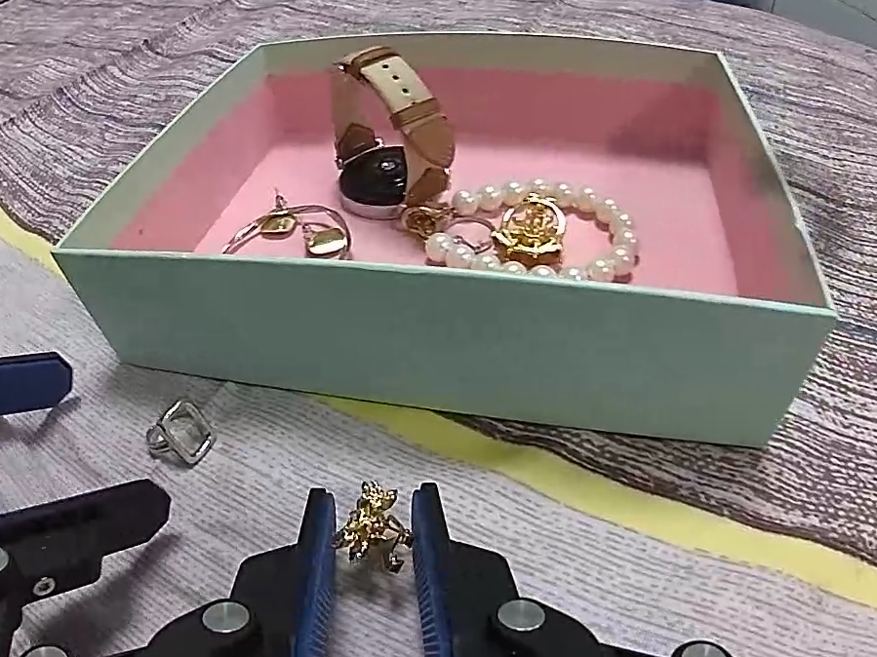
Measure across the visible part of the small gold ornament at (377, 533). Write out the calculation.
Physical span ~ 1.7 cm
Edge pixels: (365, 561), (397, 491)
Apparent span = sqrt((397 - 365)**2 + (561 - 491)**2) = 77 px
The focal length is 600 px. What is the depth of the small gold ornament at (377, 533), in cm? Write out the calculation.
Distance = focal length * physical span / apparent span = 600 * 1.7 / 77 = 13.2 cm
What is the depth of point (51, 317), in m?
0.203
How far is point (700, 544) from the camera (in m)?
0.121
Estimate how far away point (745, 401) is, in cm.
12.0
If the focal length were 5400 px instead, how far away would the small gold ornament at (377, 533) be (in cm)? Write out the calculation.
Distance = focal length * physical span / apparent span = 5400 * 1.7 / 77 = 119.2 cm
